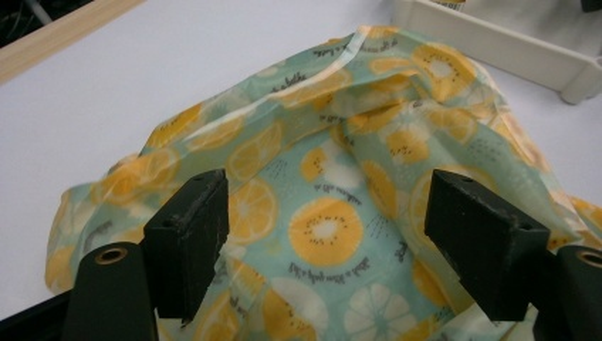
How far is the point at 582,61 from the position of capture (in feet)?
0.759

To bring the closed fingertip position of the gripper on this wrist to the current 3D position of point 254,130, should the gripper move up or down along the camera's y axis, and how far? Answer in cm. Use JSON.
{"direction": "up", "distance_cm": 3.0}

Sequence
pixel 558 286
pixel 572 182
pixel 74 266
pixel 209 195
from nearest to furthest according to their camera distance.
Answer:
pixel 558 286, pixel 209 195, pixel 74 266, pixel 572 182

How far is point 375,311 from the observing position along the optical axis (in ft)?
0.587

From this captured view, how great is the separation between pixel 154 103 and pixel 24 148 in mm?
106

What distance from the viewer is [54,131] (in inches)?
10.13

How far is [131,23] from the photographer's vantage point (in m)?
0.331

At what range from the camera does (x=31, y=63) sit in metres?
0.301

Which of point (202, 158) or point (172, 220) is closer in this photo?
point (172, 220)

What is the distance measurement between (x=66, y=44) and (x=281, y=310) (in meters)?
0.341

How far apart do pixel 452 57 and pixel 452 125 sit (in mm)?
63

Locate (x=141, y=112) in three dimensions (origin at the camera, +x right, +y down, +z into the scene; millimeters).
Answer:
(-138, -50, 266)

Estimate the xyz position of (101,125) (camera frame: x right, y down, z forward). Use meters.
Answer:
(-0.169, -0.038, 0.259)

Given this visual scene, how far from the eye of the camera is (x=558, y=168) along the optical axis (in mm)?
224

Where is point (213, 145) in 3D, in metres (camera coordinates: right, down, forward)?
(-0.047, -0.014, 0.166)

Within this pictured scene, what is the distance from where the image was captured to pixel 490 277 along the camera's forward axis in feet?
0.240

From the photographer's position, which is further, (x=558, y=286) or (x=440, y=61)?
(x=440, y=61)

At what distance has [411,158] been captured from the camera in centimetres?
18.2

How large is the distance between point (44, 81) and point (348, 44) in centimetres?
28.7

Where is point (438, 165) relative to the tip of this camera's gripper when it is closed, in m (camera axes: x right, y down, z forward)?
(0.066, -0.010, 0.057)

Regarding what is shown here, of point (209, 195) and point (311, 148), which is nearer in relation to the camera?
point (209, 195)

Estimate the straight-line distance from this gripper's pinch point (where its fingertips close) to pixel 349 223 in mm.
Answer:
99

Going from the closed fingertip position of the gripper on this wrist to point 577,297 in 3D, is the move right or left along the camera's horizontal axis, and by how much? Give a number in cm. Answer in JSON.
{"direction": "right", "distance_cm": 3.9}

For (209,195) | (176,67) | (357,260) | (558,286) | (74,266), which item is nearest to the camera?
(558,286)

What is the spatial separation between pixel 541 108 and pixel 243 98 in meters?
0.243

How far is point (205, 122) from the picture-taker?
17.8cm

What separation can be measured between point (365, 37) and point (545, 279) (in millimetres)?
173
